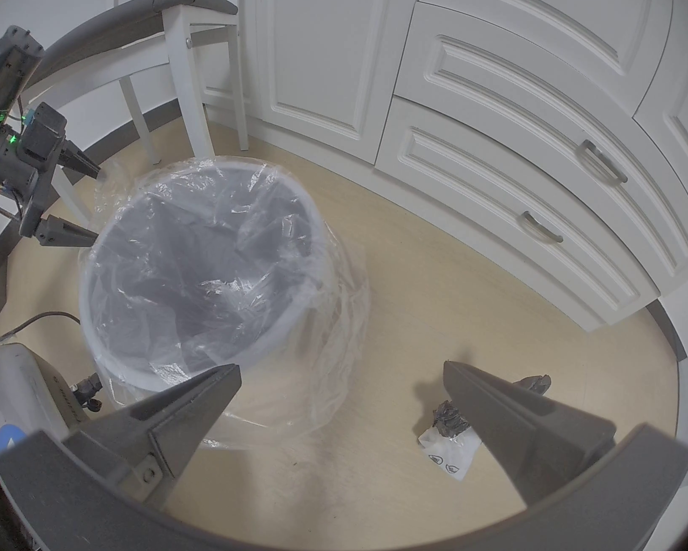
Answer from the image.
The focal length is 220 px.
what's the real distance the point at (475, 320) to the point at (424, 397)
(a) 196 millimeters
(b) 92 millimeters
a
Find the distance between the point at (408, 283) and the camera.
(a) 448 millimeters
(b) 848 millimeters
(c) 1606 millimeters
a
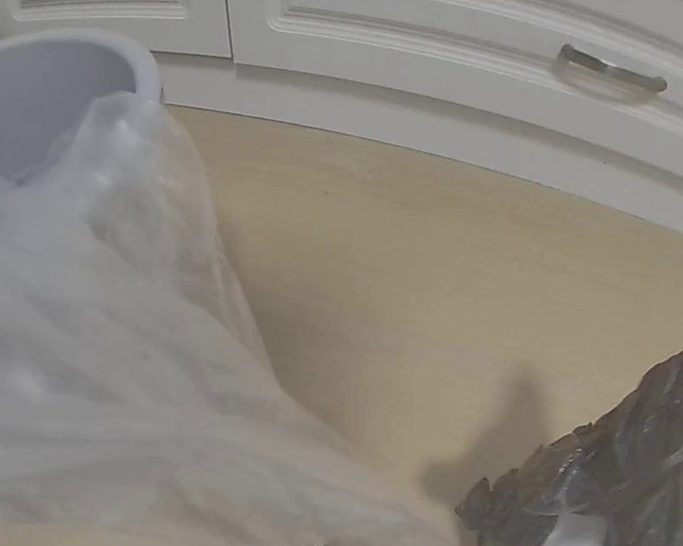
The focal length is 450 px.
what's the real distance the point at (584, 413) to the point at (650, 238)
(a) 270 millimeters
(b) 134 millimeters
a
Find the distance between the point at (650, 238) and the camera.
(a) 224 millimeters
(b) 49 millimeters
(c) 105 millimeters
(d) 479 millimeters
d
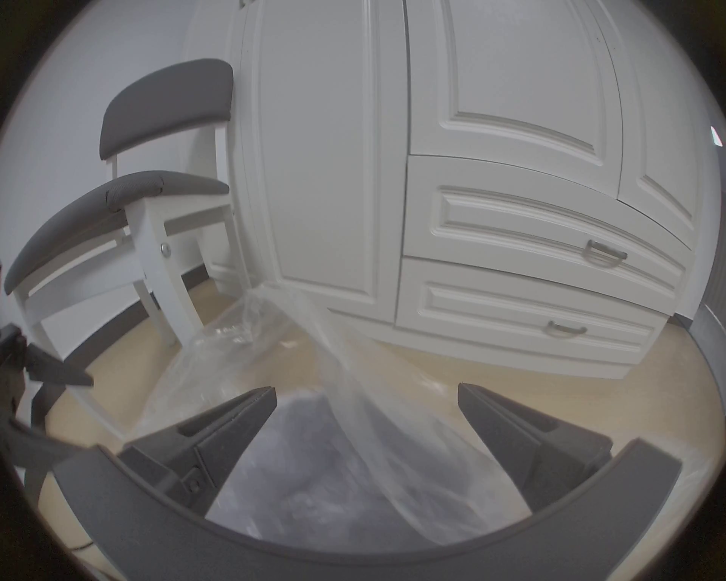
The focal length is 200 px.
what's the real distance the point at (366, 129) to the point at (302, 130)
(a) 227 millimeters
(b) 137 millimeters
b
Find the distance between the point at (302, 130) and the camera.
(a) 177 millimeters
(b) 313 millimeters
b
